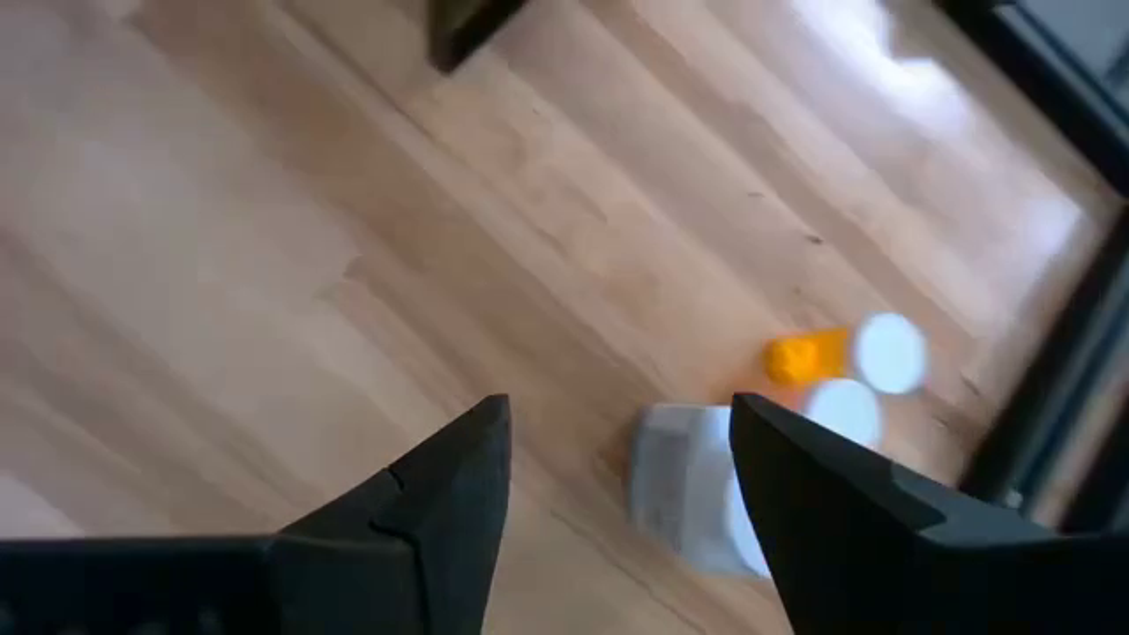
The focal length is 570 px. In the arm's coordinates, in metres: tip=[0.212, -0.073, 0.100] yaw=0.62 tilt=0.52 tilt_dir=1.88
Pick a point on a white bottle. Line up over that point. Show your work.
White bottle: pixel (708, 468)
Going straight down, the gripper lands at: (553, 405)
Gap right in the image ≈ 0.037 m
Gap up in the image ≈ -0.018 m
Image right, in the arm's axes = (cos(yaw), sin(yaw)) = (cos(0.62), sin(0.62)) = (0.814, 0.581)
Image up, in the arm's axes = (-sin(yaw), cos(yaw)) = (-0.581, 0.814)
Move = gap right × image right + gap up × image up = 0.037 × (0.814, 0.581) + (-0.018) × (-0.581, 0.814) = (0.041, 0.007) m
Goal = tip + move = (0.212, -0.073) + (0.041, 0.007) = (0.253, -0.066) m
Distance to move = √(0.041² + 0.007²) = 0.042 m
Lined up before moving (within 0.02 m)? 0.042 ≥ 0.02, so no
